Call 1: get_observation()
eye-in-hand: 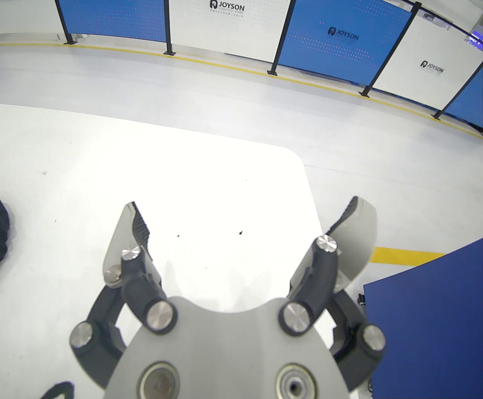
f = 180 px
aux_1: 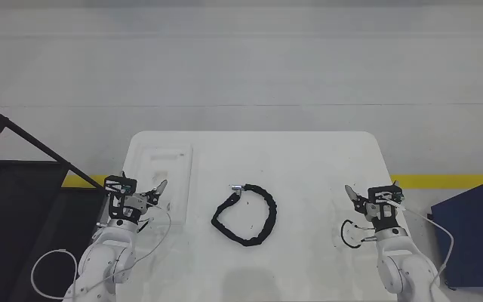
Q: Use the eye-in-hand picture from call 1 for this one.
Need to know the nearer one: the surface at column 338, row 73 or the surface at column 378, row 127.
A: surface at column 378, row 127
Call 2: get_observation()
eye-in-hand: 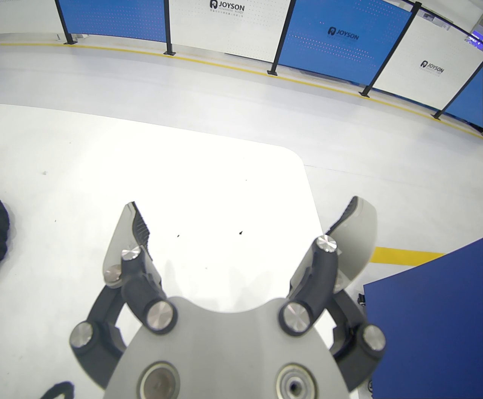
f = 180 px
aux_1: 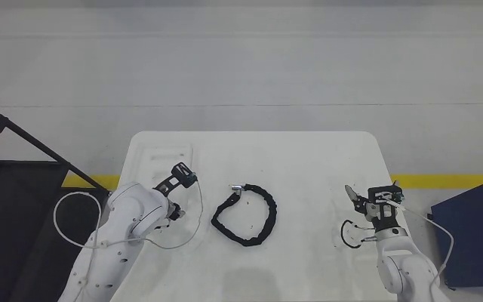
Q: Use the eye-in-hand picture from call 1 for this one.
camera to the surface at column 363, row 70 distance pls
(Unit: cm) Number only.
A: 228
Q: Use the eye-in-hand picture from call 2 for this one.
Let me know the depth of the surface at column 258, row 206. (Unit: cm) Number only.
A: 31
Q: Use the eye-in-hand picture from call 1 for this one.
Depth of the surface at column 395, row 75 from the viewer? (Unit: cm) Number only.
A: 228
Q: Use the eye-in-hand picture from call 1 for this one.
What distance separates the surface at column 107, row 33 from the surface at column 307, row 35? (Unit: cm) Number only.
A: 255
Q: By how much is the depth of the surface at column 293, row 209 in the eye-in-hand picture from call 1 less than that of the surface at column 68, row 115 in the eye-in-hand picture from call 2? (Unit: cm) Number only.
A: 6
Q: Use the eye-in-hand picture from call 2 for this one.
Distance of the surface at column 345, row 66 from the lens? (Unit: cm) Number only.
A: 227
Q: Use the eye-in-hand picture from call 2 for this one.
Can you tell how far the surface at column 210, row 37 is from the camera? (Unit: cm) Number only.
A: 217
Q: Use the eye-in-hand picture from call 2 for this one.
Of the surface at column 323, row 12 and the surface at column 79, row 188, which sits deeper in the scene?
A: surface at column 323, row 12
